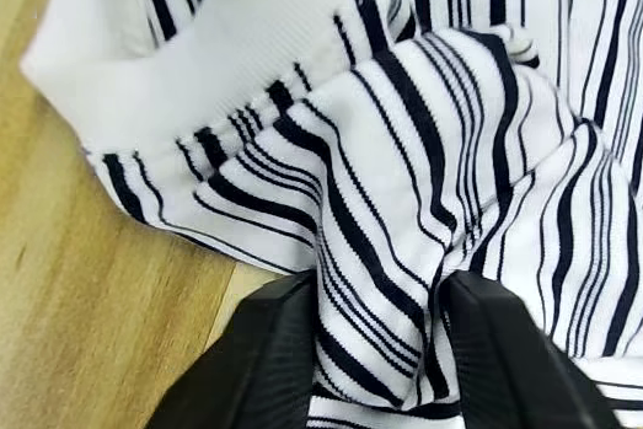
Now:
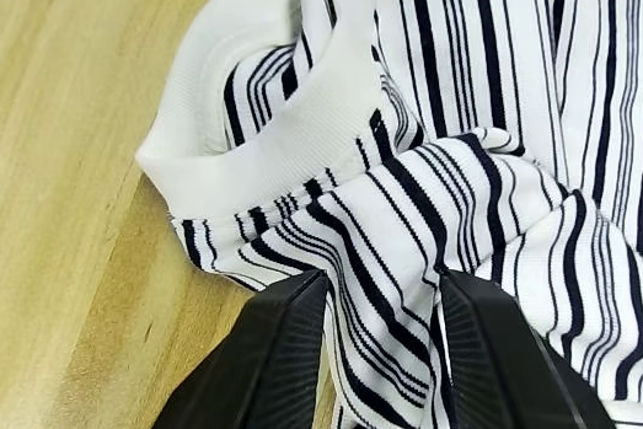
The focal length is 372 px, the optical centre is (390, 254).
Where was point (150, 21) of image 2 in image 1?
out of view
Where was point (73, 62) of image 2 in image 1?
out of view
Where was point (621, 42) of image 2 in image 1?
out of view
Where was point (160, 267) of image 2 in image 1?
[39, 174]
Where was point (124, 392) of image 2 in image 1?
out of view
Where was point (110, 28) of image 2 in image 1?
out of view
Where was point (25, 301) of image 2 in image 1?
out of view
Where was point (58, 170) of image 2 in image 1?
out of view
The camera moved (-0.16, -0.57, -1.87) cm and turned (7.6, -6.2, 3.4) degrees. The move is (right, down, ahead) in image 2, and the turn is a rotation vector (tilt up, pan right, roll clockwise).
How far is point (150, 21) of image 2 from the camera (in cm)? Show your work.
In image 1: out of view, so can't triangulate
Depth by eye ≈ 12.1 cm
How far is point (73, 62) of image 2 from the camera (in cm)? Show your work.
In image 1: out of view, so can't triangulate
Depth by eye ≈ 11.8 cm
